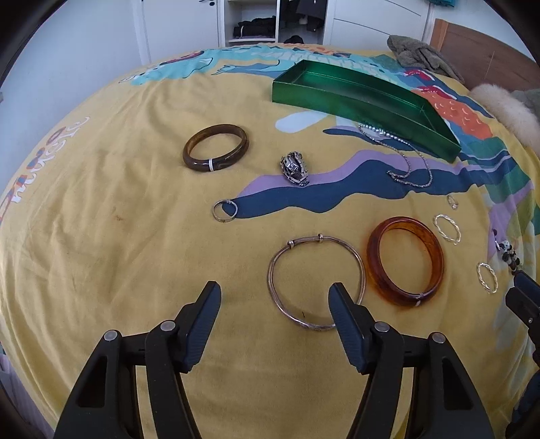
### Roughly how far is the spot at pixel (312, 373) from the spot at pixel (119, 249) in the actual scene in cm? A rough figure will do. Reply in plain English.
distance from the spot at pixel (312, 373) to the spot at pixel (119, 249) is roughly 17cm

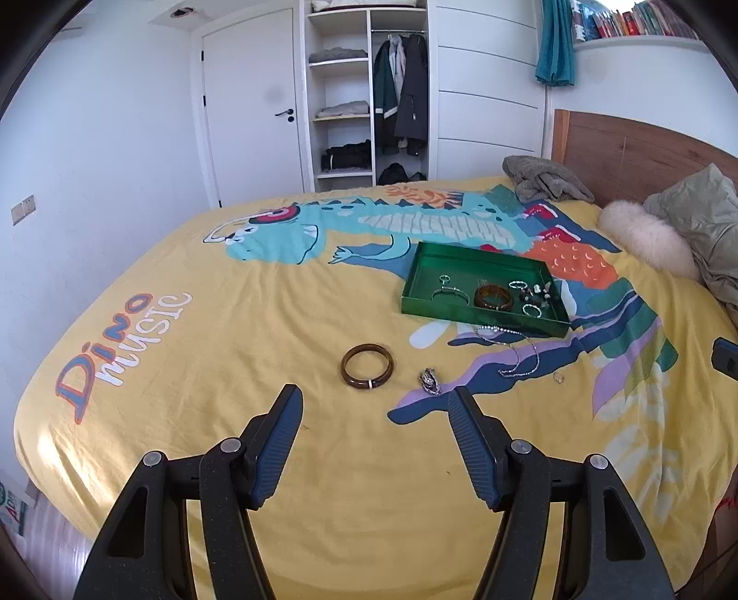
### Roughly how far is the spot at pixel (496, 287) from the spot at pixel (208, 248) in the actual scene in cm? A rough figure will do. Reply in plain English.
distance from the spot at pixel (496, 287) to the spot at pixel (208, 248) is roughly 79cm

